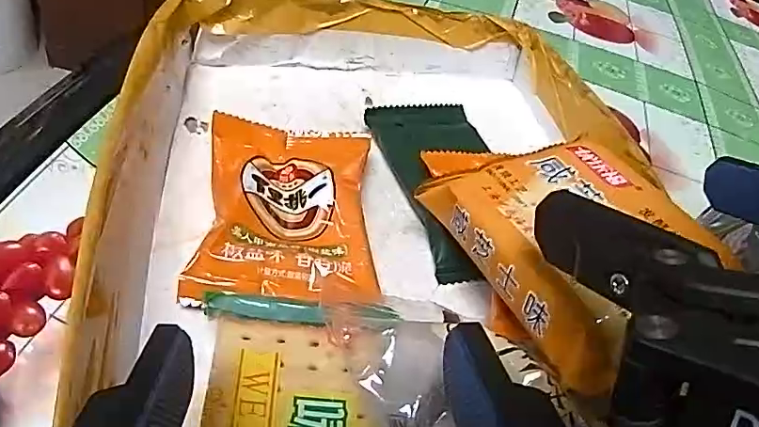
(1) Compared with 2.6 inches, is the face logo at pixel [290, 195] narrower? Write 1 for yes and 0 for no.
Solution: 1
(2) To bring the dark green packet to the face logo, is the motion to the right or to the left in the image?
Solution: left
